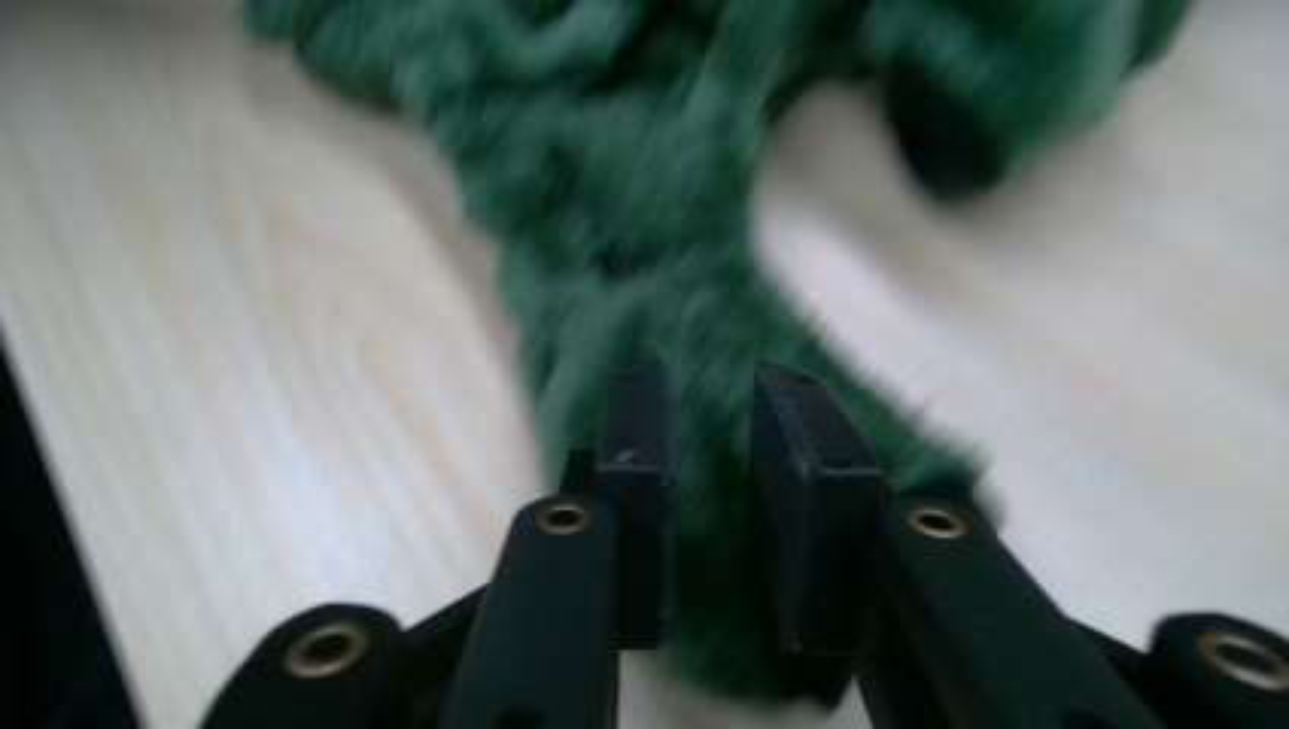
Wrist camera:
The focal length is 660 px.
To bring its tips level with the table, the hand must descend 2.8 cm.
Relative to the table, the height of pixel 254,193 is 0.0 cm.
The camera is 13.1 cm above the table.
